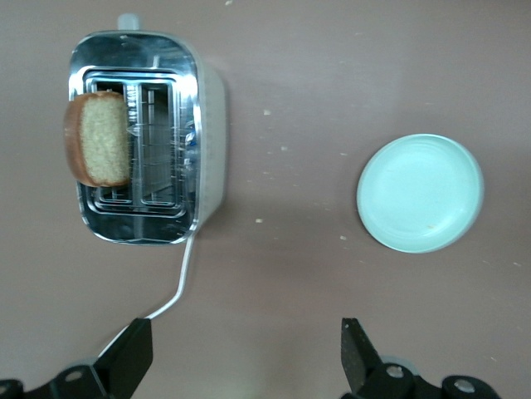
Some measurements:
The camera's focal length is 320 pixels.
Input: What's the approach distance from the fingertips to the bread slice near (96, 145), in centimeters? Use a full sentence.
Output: Projected onto the approach axis, the distance from the fingertips to the bread slice near (96, 145) comes to 18.9 centimeters.
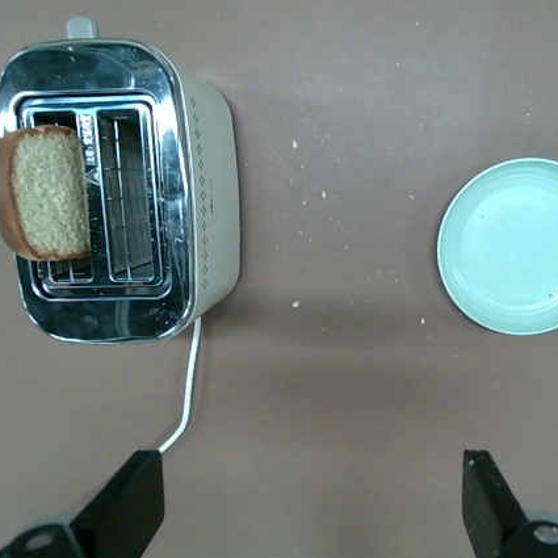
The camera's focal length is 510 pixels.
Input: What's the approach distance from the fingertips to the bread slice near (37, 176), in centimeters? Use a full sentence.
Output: Projected onto the approach axis, the distance from the fingertips to the bread slice near (37, 176) comes to 22.6 centimeters.
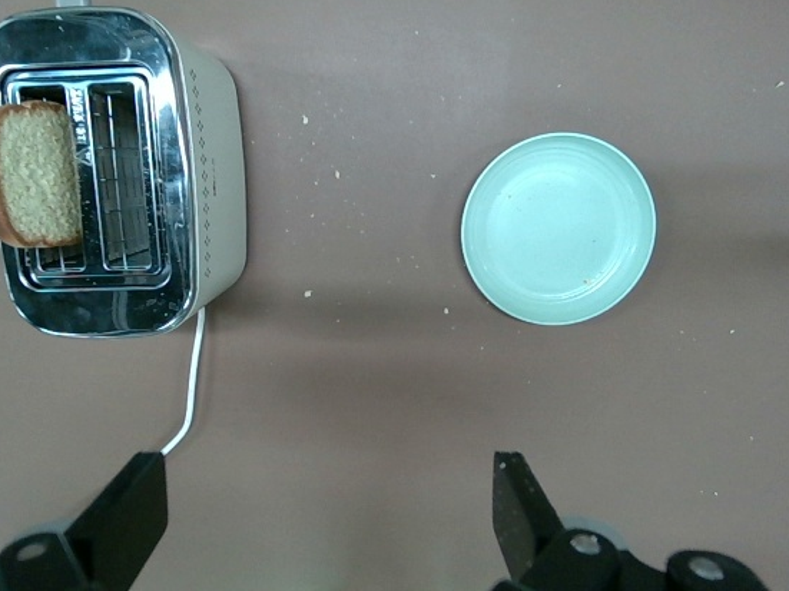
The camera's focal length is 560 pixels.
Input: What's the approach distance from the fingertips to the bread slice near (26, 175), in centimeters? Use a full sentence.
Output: Projected onto the approach axis, the distance from the fingertips to the bread slice near (26, 175) comes to 22.9 centimeters.
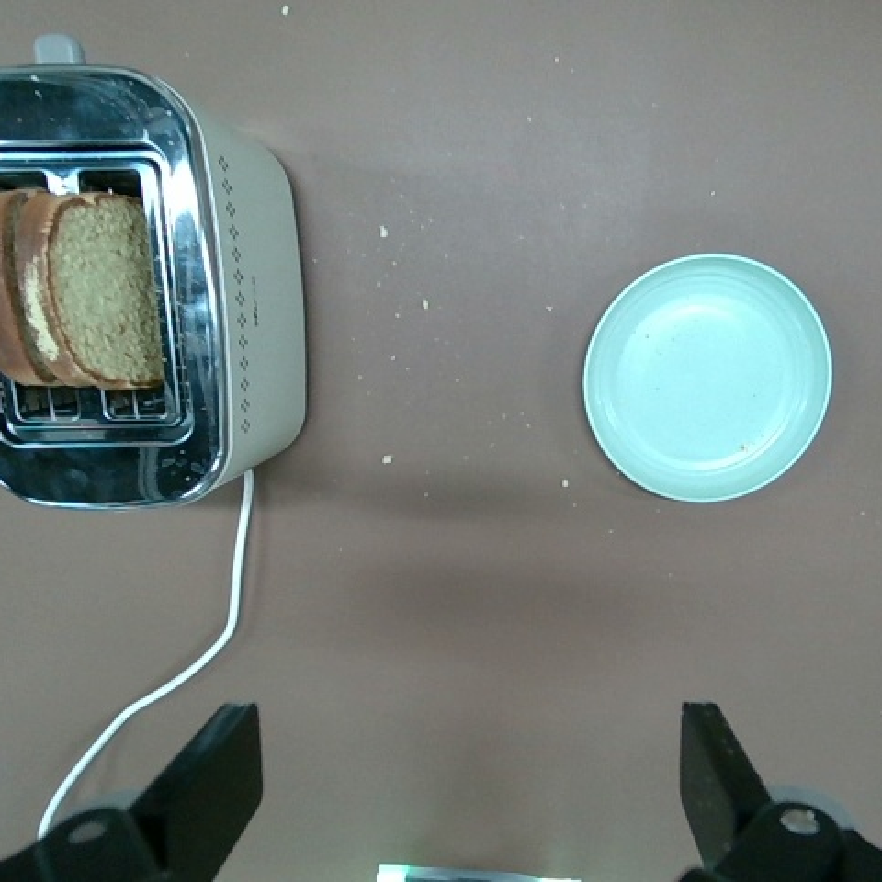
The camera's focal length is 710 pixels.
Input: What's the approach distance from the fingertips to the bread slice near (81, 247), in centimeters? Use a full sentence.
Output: Projected onto the approach axis, the distance from the fingertips to the bread slice near (81, 247) comes to 21.9 centimeters.
